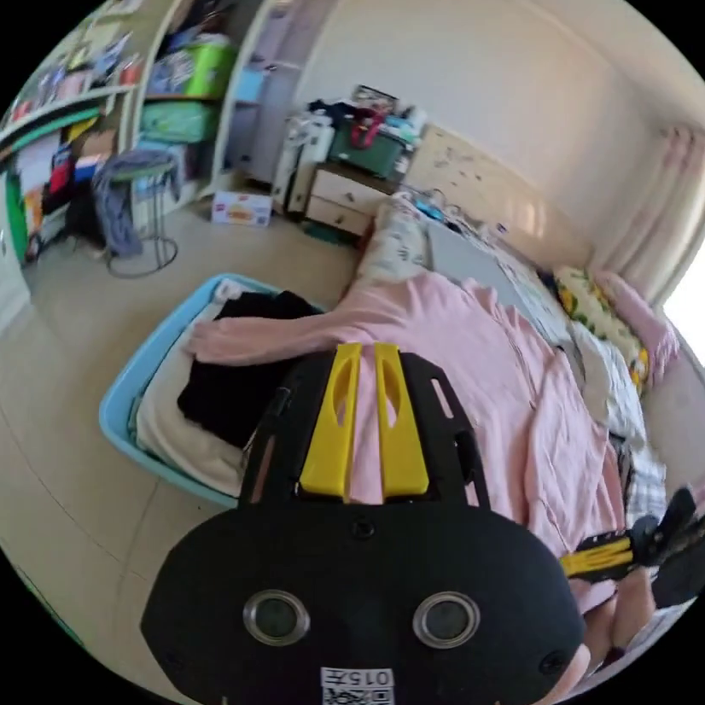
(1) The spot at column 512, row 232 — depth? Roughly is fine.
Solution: 189 cm
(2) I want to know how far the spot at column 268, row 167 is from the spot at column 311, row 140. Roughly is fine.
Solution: 87 cm
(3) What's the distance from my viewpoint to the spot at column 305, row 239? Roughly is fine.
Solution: 171 cm
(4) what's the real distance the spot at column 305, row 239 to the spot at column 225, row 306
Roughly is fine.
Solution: 129 cm
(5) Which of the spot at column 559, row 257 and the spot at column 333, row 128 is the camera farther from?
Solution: The spot at column 559, row 257
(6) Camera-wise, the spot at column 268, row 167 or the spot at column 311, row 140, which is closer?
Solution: The spot at column 311, row 140
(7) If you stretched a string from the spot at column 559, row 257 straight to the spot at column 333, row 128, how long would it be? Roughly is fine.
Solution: 263 cm
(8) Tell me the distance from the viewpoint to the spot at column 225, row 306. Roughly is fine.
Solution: 65 cm
